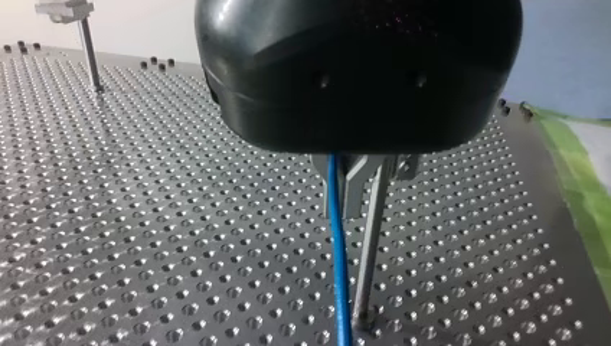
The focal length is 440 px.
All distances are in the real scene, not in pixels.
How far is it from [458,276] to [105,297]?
22.8 centimetres

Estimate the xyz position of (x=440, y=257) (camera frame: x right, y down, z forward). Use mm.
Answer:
(94, 51, 317)

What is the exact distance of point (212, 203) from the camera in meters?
0.361

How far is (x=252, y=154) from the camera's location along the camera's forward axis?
439 millimetres

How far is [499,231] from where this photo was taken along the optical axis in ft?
1.154

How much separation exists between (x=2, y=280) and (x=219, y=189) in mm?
166

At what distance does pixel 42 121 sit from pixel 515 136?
21.14 inches

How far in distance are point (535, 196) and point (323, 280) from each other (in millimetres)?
229

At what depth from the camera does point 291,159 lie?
0.439 meters

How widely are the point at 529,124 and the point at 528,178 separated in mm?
156

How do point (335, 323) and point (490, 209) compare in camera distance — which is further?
point (490, 209)

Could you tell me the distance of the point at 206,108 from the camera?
1.767 ft

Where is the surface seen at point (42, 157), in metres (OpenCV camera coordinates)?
(-0.250, -0.027, 0.410)

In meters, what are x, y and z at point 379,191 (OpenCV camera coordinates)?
(0.034, 0.002, 0.212)

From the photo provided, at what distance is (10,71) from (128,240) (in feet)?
1.510

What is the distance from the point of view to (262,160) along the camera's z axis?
43.0 cm

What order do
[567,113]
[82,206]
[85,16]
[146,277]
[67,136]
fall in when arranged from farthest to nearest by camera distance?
[567,113]
[85,16]
[67,136]
[82,206]
[146,277]

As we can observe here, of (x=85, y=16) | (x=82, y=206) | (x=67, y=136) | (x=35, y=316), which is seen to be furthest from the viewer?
(x=85, y=16)

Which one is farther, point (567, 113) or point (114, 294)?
point (567, 113)

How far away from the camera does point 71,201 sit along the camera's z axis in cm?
35.5

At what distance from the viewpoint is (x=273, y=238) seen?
1.064 ft

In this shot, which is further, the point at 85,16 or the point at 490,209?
the point at 85,16

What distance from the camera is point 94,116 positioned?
1.638ft
